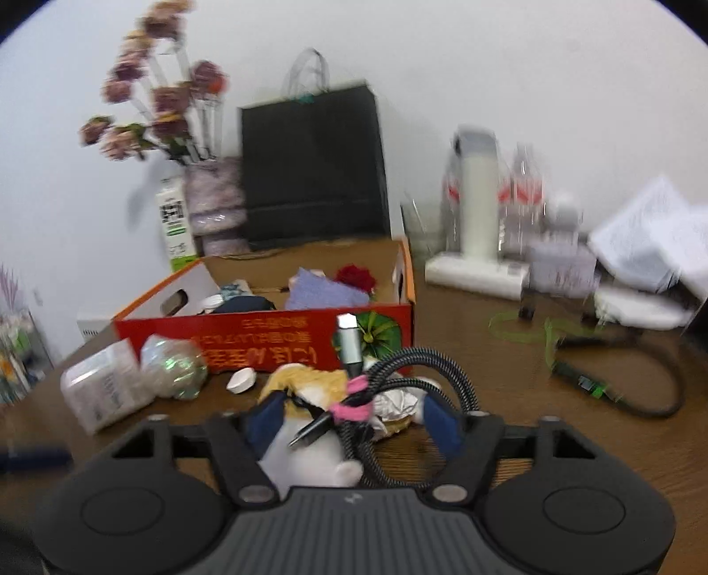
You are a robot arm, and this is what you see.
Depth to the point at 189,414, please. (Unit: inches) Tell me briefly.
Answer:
10.2 inches from the camera.
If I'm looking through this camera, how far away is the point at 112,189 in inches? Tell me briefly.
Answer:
Maybe 27.7 inches.
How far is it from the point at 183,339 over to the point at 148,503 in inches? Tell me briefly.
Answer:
The distance is about 10.7 inches.
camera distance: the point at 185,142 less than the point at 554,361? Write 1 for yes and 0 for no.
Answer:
0
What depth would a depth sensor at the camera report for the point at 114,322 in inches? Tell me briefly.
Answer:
It's 11.6 inches away.
